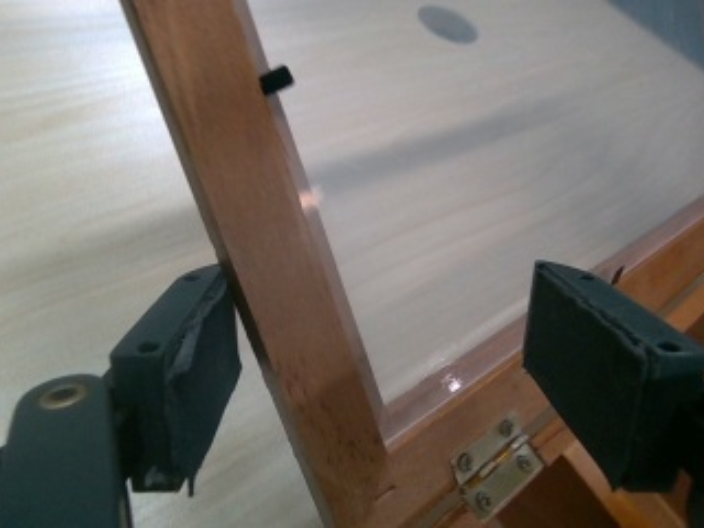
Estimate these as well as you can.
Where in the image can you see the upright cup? Not in the image
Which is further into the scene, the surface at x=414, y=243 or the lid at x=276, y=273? The surface at x=414, y=243
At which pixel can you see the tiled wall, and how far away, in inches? Not in frame
